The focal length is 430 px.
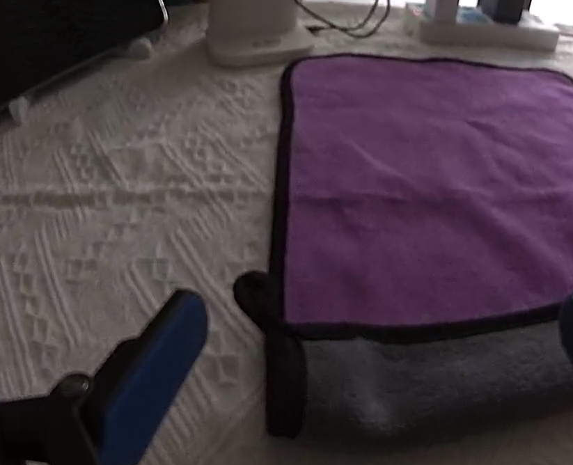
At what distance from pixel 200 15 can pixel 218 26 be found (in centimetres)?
9.6

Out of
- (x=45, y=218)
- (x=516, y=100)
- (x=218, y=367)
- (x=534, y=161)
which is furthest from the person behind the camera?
(x=516, y=100)

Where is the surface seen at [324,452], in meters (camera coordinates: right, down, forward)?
(0.011, 0.088, 0.154)

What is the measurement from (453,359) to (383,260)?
0.066m

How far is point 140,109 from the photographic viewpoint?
0.323 metres

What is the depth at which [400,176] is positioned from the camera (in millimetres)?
255

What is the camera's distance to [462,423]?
0.487 feet

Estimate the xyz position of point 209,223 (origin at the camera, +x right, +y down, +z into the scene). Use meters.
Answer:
(-0.044, -0.005, 0.240)

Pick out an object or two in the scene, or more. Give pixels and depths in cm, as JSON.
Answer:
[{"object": "tablet", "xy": [36, 5], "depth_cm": 30.6}, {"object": "grey roll", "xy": [489, 367], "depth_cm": 15.6}, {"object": "purple towel", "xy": [454, 179], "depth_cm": 25.1}]

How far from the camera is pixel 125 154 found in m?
0.283

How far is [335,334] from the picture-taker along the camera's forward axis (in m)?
0.170

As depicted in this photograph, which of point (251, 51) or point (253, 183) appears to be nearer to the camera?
point (253, 183)

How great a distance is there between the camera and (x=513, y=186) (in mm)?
244

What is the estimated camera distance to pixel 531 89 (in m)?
0.332

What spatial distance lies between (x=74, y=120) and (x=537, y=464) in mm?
378

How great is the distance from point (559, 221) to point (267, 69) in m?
0.272

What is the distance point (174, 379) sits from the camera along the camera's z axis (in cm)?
9.9

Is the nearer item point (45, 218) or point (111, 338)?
point (111, 338)
